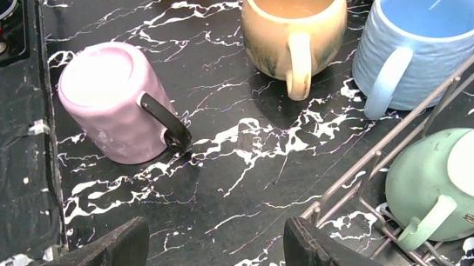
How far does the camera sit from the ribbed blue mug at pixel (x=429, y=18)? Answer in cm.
32.8 cm
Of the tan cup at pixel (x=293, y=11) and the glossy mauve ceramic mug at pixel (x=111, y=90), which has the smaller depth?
the glossy mauve ceramic mug
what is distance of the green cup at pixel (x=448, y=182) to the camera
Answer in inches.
9.0 in
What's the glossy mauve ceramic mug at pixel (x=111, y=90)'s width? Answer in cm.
8.0 cm
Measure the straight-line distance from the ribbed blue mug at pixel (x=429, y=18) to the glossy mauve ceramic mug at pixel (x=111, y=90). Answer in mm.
306 mm
